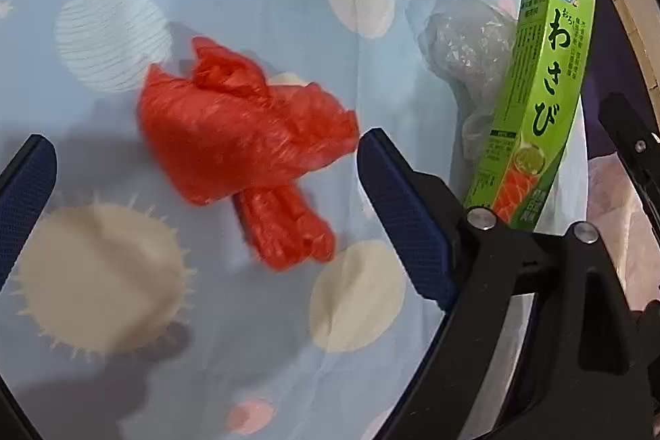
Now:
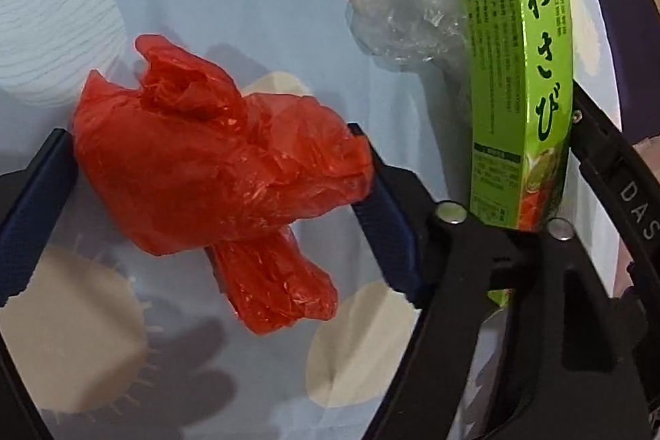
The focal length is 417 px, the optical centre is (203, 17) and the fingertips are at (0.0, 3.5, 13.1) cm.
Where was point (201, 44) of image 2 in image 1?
[234, 47]
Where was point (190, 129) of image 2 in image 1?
[234, 103]
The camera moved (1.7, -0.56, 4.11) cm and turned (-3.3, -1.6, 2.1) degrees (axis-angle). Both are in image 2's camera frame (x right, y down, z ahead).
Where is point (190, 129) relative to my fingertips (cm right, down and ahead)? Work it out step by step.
Match in image 1: (234, 103)
Lens distortion: small
Corrected for the turn = (234, 103) rotated by (3.3, 1.6, -2.1) degrees = (248, 77)
Parallax in x = 248 - 190 = 58 px
Pixels from centre = 248 - 203 = 45 px
Depth = (focal length * move right - pixels from centre * move ahead) / parallax = (417 * 1.7 - 45 * 4.11) / 58 = (708.9 - 184.95) / 58 = 523.95 / 58 = 9.0 cm
Right of the camera = (x - centre x) * depth / focal length = (190 - 203) * 9.0 / 417 = -0.3 cm
Down from the camera = (y - centre y) * depth / focal length = (129 - 17) * 9.0 / 417 = 2.4 cm
From the fingertips = (right, down, depth) - fingertips = (-0.3, 2.4, 9.0) - (0.0, 3.5, 13.1) = (-0.3, -1.1, -4.1) cm
Between the fingers? no
